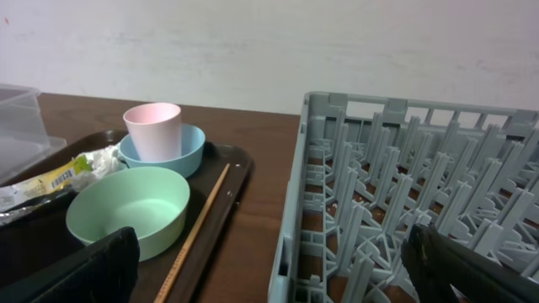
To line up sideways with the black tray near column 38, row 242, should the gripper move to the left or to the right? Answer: Left
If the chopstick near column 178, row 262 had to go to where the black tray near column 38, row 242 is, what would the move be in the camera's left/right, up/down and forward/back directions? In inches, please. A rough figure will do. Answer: 6in left, 0in up and 1in forward
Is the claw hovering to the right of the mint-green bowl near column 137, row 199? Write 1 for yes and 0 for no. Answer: 1
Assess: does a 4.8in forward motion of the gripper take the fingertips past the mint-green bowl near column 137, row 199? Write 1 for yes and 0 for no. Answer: 0
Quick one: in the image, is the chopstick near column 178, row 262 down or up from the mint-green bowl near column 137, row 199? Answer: Down
